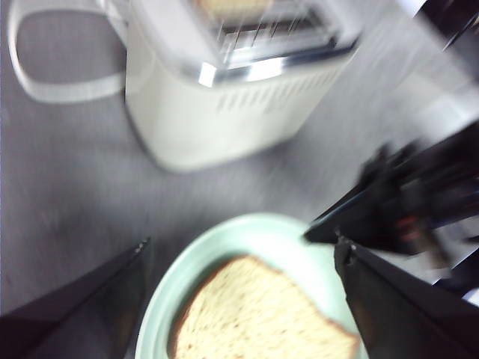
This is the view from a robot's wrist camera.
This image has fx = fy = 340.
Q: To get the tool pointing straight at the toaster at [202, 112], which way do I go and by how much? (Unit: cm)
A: left by 4.3 centimeters, up by 1.6 centimeters
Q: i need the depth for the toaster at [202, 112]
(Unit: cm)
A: 34.1 centimeters
